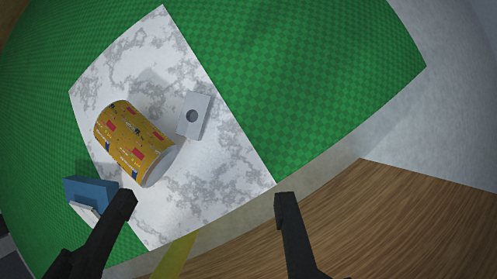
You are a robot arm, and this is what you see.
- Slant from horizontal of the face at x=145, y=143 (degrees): 40
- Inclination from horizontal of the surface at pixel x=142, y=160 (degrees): 13
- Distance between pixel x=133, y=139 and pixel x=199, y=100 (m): 0.10
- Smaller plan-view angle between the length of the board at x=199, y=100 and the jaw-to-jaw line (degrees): 72
